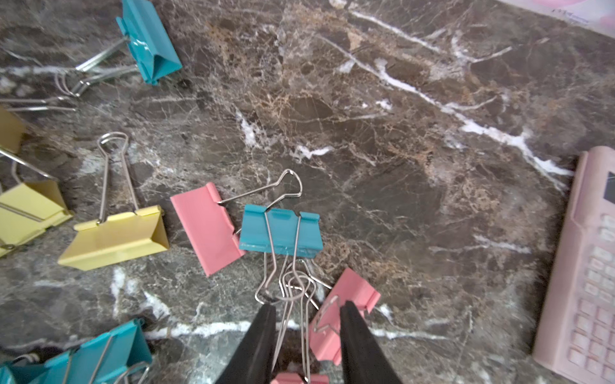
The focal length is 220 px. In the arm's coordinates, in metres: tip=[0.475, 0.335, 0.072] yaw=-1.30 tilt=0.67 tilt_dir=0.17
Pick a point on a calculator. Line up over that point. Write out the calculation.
Calculator: pixel (558, 341)
Spot straight below the gripper: (300, 288)
Error right in the image ≈ 0.173 m
Error up in the image ≈ -0.031 m
Image right, in the arm's axes = (cos(yaw), sin(yaw)) = (cos(-1.30), sin(-1.30)) = (0.267, -0.964)
Image up, in the arm's axes = (-sin(yaw), cos(yaw)) = (0.964, 0.267)
Move = error right × image right + error up × image up = 0.173 × (0.267, -0.964) + (-0.031) × (0.964, 0.267) = (0.016, -0.175) m
Target = tip + move = (0.475, 0.335) + (0.016, -0.175) = (0.491, 0.160) m
Distance to move = √(0.016² + (-0.175)²) = 0.176 m
Lined up already (within 0.02 m)? 0.176 ≥ 0.02, so no
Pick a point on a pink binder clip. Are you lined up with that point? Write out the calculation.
Pink binder clip: pixel (351, 288)
Spot straight below the gripper: (300, 288)
Error right in the image ≈ 0.033 m
Error up in the image ≈ 0.001 m
Image right, in the arm's axes = (cos(yaw), sin(yaw)) = (cos(-1.30), sin(-1.30)) = (0.267, -0.964)
Image up, in the arm's axes = (-sin(yaw), cos(yaw)) = (0.964, 0.267)
Move = error right × image right + error up × image up = 0.033 × (0.267, -0.964) + 0.001 × (0.964, 0.267) = (0.010, -0.032) m
Target = tip + move = (0.475, 0.335) + (0.010, -0.032) = (0.485, 0.303) m
Distance to move = √(0.010² + (-0.032)²) = 0.034 m
Lined up (within 0.02 m)? 0.034 ≥ 0.02, so no
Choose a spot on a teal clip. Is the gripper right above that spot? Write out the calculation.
Teal clip: pixel (282, 218)
Spot straight below the gripper: (300, 288)
Error right in the image ≈ -0.013 m
Error up in the image ≈ 0.044 m
Image right, in the arm's axes = (cos(yaw), sin(yaw)) = (cos(-1.30), sin(-1.30)) = (0.267, -0.964)
Image up, in the arm's axes = (-sin(yaw), cos(yaw)) = (0.964, 0.267)
Move = error right × image right + error up × image up = -0.013 × (0.267, -0.964) + 0.044 × (0.964, 0.267) = (0.039, 0.024) m
Target = tip + move = (0.475, 0.335) + (0.039, 0.024) = (0.514, 0.359) m
Distance to move = √(0.039² + 0.024²) = 0.046 m
Lined up (within 0.02 m)? 0.046 ≥ 0.02, so no
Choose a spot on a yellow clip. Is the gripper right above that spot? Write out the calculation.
Yellow clip: pixel (118, 237)
Spot straight below the gripper: (300, 288)
Error right in the image ≈ -0.113 m
Error up in the image ≈ 0.031 m
Image right, in the arm's axes = (cos(yaw), sin(yaw)) = (cos(-1.30), sin(-1.30)) = (0.267, -0.964)
Image up, in the arm's axes = (-sin(yaw), cos(yaw)) = (0.964, 0.267)
Move = error right × image right + error up × image up = -0.113 × (0.267, -0.964) + 0.031 × (0.964, 0.267) = (0.000, 0.117) m
Target = tip + move = (0.475, 0.335) + (0.000, 0.117) = (0.475, 0.452) m
Distance to move = √(0.000² + 0.117²) = 0.117 m
Lined up (within 0.02 m)? 0.117 ≥ 0.02, so no
